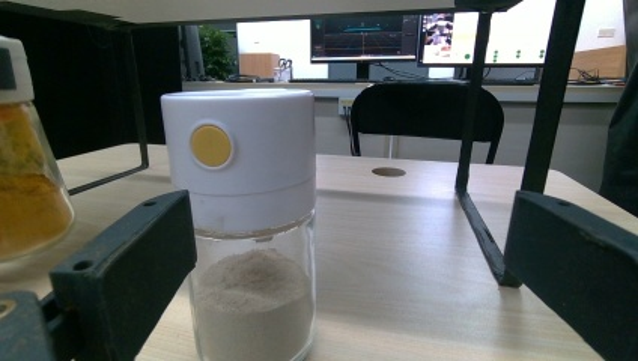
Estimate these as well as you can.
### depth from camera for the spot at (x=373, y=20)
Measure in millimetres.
about 1795 mm

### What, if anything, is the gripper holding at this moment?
It does not appear to be holding anything.

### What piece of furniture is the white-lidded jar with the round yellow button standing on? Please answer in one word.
Table

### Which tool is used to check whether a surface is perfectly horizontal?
A spirit level

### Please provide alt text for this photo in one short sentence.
A glass jar of pale powder with a white lid stands between two dark gripper fingers in an office.

